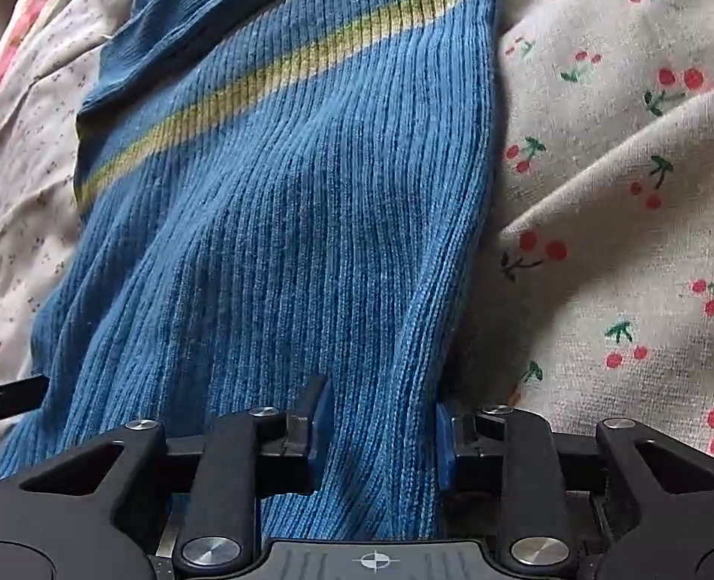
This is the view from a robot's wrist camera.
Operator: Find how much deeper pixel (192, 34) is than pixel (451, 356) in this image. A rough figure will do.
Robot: around 0.18 meters
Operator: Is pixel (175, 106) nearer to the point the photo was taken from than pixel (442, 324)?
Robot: nope
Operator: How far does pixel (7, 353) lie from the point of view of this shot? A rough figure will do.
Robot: around 0.37 meters
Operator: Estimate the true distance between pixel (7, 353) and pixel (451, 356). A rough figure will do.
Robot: around 0.37 meters
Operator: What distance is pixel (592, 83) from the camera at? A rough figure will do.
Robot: around 0.14 meters
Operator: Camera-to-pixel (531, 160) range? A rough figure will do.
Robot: around 0.15 meters
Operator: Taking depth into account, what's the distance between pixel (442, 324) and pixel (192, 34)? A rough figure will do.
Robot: around 0.28 meters
